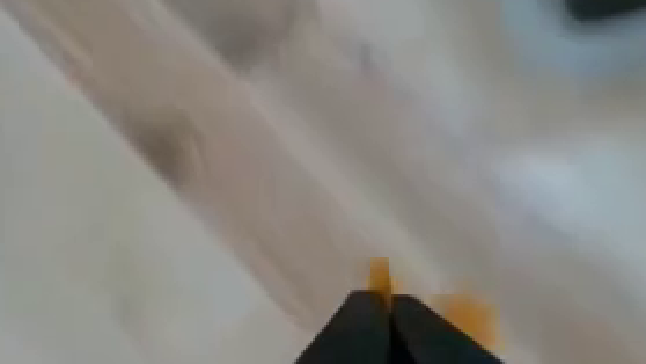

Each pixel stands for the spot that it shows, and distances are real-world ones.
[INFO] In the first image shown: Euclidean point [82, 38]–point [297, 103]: 8.2 centimeters
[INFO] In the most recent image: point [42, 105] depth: 26.6 centimeters
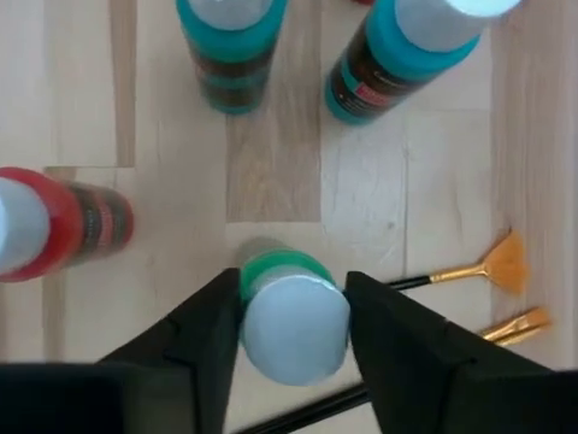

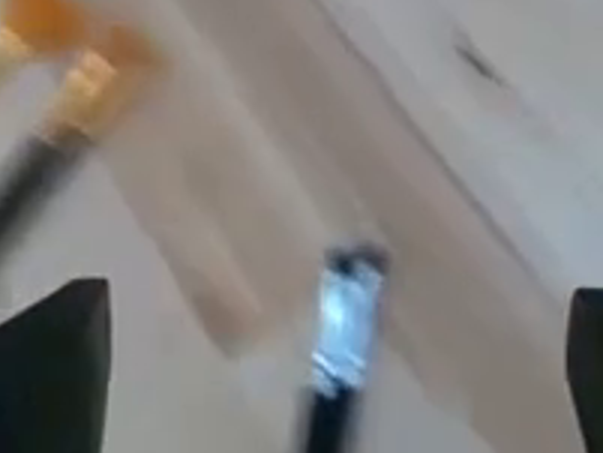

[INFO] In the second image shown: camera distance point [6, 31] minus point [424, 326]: 10.3 centimeters
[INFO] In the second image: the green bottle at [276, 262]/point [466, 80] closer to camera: the green bottle at [276, 262]
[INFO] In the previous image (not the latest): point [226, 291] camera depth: 8.8 centimeters
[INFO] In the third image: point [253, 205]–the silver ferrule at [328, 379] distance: 5.2 centimeters
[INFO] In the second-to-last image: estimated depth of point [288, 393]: 19.2 centimeters
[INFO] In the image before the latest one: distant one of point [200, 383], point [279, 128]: point [279, 128]
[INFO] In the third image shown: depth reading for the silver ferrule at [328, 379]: 25.6 centimeters
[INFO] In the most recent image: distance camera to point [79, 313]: 9.6 centimeters
